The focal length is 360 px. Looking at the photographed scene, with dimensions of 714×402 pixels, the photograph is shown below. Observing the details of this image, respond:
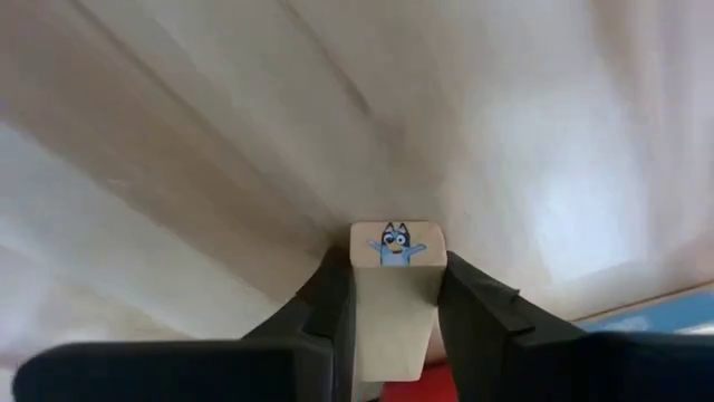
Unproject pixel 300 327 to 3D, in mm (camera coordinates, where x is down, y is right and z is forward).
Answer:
(21, -10, 62)

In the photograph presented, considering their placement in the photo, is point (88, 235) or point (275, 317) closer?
point (275, 317)

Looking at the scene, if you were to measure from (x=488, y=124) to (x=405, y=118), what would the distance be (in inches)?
0.74

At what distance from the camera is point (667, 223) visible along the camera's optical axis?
0.346 feet

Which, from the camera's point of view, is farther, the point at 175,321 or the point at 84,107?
the point at 175,321

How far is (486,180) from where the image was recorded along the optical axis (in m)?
0.09

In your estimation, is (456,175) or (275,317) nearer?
(275,317)

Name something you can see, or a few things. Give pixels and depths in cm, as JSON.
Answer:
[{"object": "plain wood block", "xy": [395, 293], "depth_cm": 9.9}]

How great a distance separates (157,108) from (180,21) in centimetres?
2.0

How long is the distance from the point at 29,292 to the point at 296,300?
0.355 ft

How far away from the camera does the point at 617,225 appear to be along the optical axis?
0.345ft

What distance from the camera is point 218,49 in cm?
6.8

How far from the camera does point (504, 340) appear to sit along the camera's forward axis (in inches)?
2.45

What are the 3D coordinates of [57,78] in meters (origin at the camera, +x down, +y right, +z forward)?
(-0.025, -0.060, 0.071)

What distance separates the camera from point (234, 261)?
112mm

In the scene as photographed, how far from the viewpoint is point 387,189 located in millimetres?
94

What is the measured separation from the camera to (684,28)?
6.8 cm

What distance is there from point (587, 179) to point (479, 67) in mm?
45
